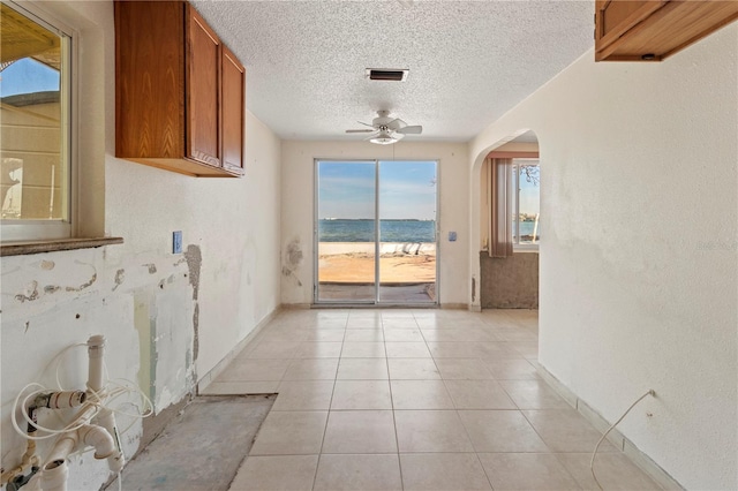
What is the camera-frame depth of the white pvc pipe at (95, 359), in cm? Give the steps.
Edge pixels: (96, 334), (95, 392)
True size across the view ≈ 24.5 cm
Size in the image = √((96 − 95)² + (392 − 334)²) = 58 px
Focal length ≈ 350 px
Distance from the camera = focal length × true size ÷ size in the image = 350 × 24.5 ÷ 58 = 147.8 cm
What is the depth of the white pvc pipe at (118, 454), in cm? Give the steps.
Edge pixels: (102, 409), (120, 471)
True size across the view ≈ 27.7 cm
Size in the image = √((120 − 102)² + (471 − 409)²) = 65 px
Distance from the camera = focal length × true size ÷ size in the image = 350 × 27.7 ÷ 65 = 149.2 cm
